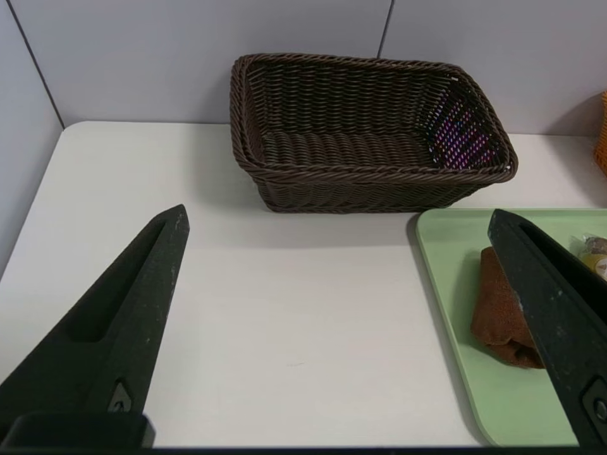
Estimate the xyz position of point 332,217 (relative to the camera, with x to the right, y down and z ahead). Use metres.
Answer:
(0.035, -0.011, 0.479)

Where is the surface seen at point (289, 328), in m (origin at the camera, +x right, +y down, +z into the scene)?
(-0.013, 0.096, 0.386)

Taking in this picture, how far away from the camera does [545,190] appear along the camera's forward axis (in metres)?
0.55

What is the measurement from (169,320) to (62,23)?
34.0 cm

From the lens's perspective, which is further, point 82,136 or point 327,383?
point 82,136

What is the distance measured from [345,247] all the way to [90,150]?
0.34 meters

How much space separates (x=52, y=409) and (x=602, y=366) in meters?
0.10

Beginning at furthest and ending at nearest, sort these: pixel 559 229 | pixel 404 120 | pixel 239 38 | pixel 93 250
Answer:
pixel 404 120 > pixel 559 229 > pixel 239 38 > pixel 93 250

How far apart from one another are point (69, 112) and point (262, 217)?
0.967ft

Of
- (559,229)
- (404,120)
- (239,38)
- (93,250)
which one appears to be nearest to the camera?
(93,250)

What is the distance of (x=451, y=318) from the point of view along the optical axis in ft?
1.34

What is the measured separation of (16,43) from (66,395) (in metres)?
0.50

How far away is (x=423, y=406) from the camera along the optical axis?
1.161ft

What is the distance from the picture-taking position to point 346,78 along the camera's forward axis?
51.0 centimetres

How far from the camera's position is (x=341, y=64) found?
496 millimetres

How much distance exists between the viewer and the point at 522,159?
590mm

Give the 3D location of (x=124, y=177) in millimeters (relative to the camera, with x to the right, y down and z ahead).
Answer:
(-212, -59, 482)

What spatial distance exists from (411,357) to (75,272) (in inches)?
13.20

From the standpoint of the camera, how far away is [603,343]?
0.245ft

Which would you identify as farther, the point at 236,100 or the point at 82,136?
the point at 82,136

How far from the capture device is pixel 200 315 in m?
0.39

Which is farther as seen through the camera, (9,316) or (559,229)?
(559,229)

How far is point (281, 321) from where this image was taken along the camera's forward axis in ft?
1.28
